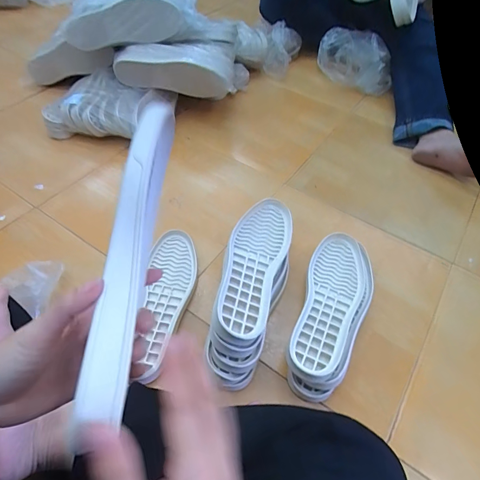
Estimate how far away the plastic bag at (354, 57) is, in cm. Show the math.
Edges: (316, 61), (390, 61)
Physical size ≈ 23.2 cm
Size in the image = 390 - 316 = 74 px
Focal length ≈ 340 px
Depth = focal length * physical size / size in the image = 340 * 23.2 / 74 = 106.6 cm
